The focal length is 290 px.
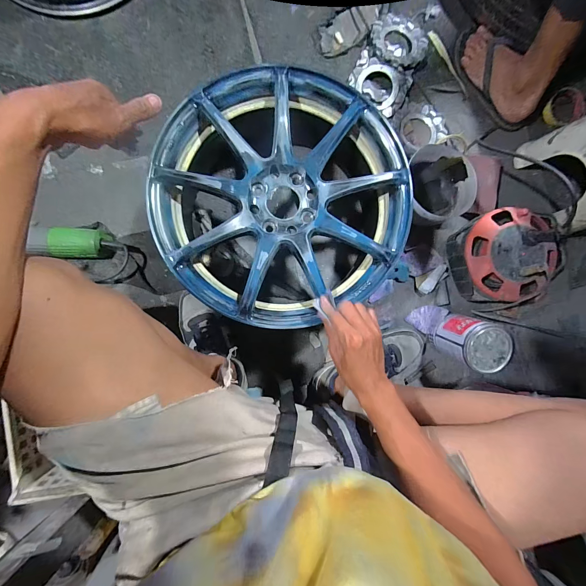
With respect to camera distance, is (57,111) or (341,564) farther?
(57,111)

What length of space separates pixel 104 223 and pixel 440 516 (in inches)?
31.57

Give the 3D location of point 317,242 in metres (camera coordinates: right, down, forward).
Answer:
(0.056, -0.115, 0.670)

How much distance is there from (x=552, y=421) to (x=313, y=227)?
413 millimetres

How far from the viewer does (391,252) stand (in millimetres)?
492

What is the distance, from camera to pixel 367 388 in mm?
405

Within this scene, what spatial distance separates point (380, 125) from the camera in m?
0.50

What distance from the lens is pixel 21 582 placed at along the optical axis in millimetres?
361

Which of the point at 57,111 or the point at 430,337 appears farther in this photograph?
the point at 430,337

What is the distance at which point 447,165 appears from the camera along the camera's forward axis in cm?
64.2

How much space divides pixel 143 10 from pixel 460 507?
3.522ft

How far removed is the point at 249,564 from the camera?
0.22m

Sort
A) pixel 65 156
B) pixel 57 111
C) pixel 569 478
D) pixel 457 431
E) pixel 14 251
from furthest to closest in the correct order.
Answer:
pixel 65 156 → pixel 457 431 → pixel 569 478 → pixel 57 111 → pixel 14 251

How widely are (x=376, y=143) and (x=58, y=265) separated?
49.7 centimetres

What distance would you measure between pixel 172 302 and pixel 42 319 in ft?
1.43

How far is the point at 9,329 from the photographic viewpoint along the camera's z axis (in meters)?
0.21

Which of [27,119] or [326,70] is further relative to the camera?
[326,70]

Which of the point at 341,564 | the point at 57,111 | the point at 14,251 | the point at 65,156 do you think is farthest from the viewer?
the point at 65,156

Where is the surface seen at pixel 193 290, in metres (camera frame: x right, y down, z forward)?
(-0.160, -0.003, 0.466)

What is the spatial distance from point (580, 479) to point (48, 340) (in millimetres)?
544

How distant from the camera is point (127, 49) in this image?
660 millimetres

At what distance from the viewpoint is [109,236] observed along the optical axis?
0.66 metres

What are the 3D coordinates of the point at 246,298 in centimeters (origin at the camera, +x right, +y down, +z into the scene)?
(-7.5, 0.9, 46.6)
